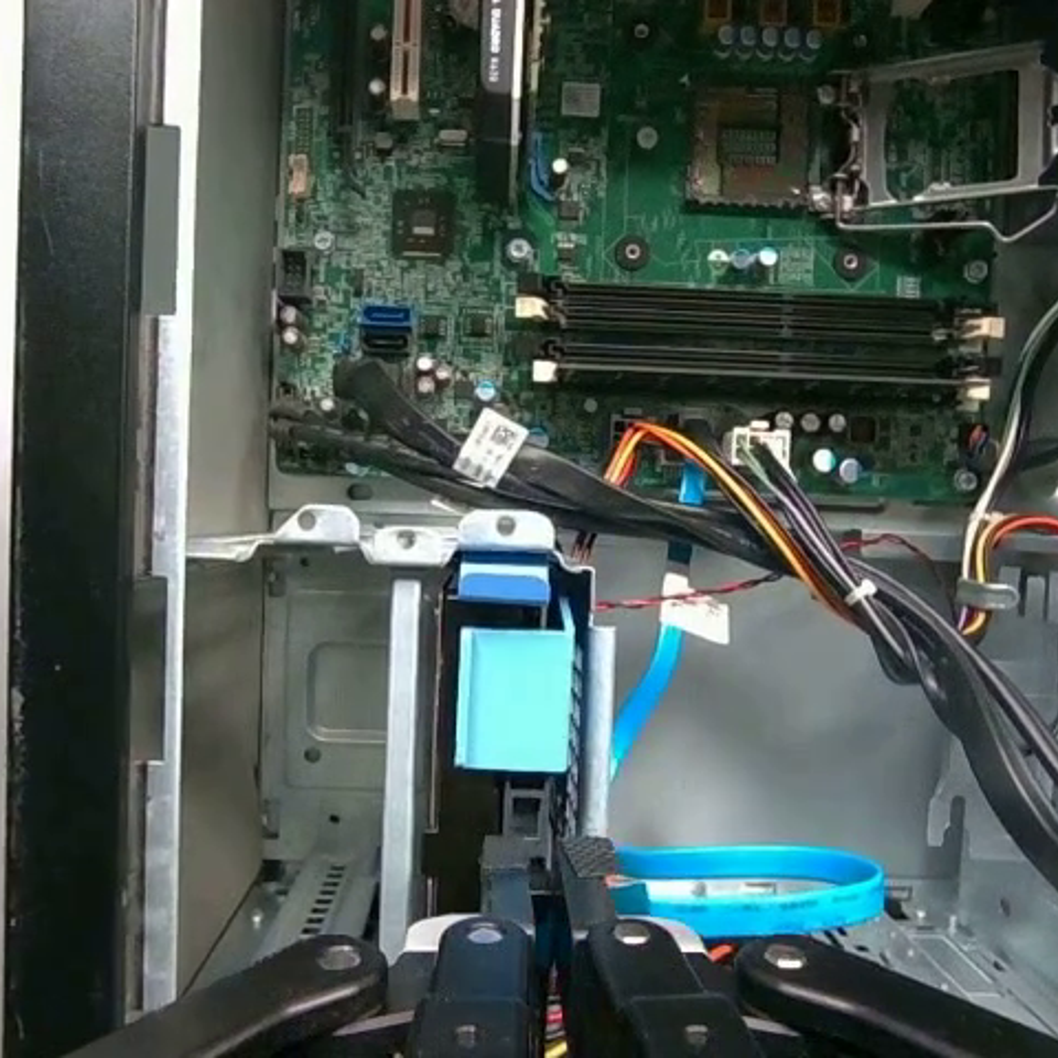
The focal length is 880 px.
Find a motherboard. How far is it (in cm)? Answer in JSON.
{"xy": [576, 210], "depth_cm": 29.5}
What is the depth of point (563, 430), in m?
0.30
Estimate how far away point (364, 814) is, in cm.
31.6
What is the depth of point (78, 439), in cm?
14.2
